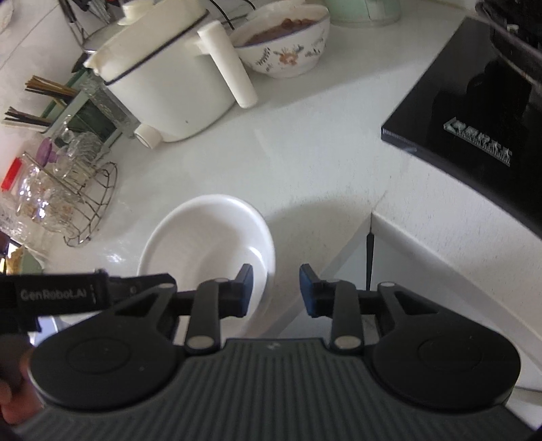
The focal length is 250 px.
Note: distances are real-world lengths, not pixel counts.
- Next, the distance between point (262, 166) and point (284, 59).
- Around 144 mm, point to point.
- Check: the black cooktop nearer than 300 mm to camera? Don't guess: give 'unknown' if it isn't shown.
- yes
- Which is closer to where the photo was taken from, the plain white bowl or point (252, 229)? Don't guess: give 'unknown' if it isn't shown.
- Point (252, 229) is in front.
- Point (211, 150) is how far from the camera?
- Point (211, 150) sits about 291 mm away.
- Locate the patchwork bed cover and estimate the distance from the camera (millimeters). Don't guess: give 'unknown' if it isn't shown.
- unknown
